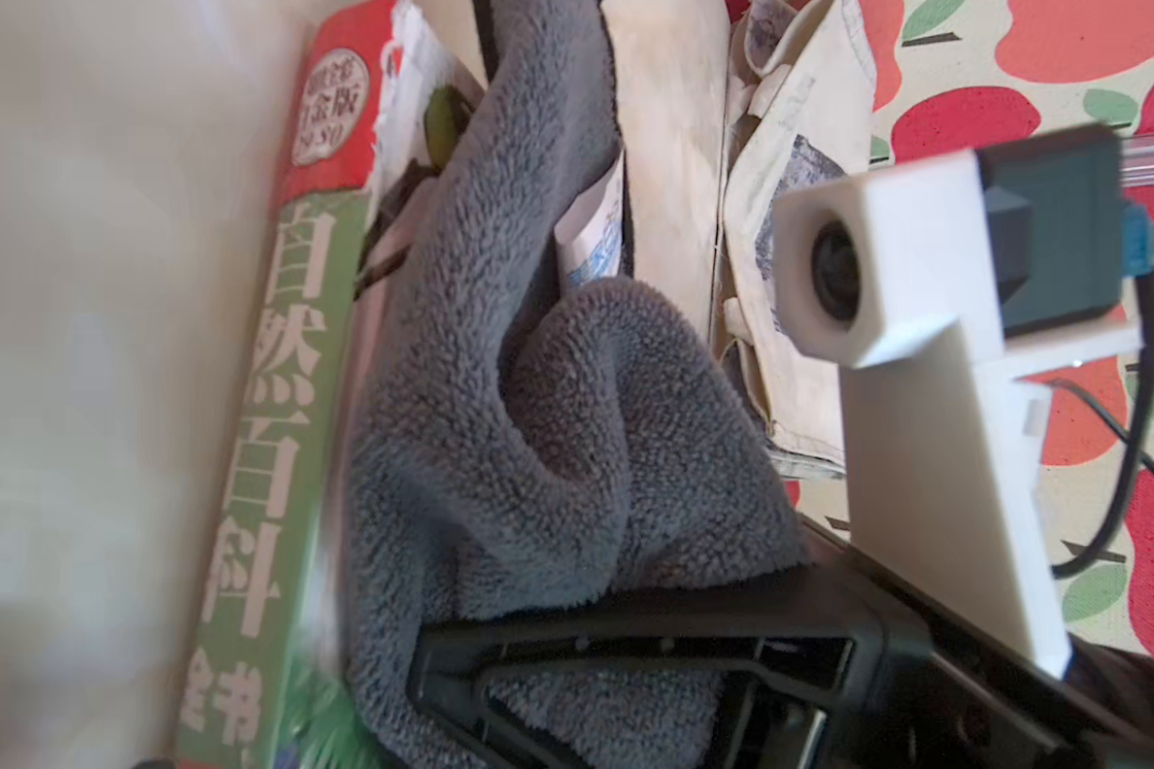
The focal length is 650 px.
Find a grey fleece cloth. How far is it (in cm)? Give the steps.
Location: (562, 471)
Opposite edges: (359, 412), (796, 531)
Span in pixels = √((796 - 359)² + (531 - 412)²) = 453 px
Physical span ≈ 8.6 cm
Distance from the camera = focal length × physical span / span in pixels = 650 × 8.6 / 453 = 12.3 cm
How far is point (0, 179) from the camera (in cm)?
9.3
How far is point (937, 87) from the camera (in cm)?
63.5
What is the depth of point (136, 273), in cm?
11.1
